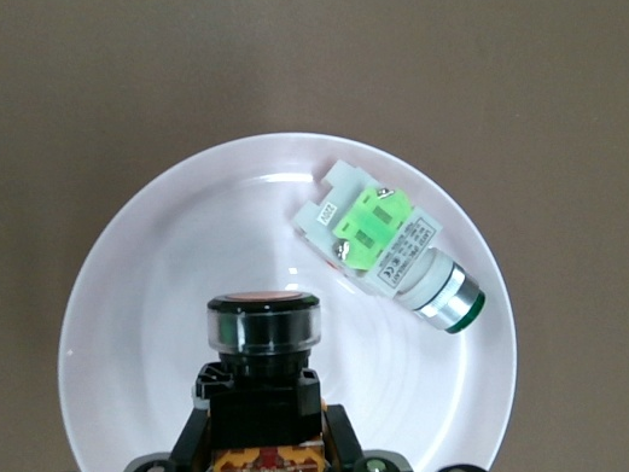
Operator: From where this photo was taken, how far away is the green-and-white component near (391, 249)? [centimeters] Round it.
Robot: 18 cm
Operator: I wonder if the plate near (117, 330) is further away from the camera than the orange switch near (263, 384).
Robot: yes
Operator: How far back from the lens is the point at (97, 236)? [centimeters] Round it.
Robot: 19 cm
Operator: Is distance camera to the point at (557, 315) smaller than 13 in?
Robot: yes
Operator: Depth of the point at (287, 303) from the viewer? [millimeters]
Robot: 136 mm
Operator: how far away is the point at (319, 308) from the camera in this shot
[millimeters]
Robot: 143 mm
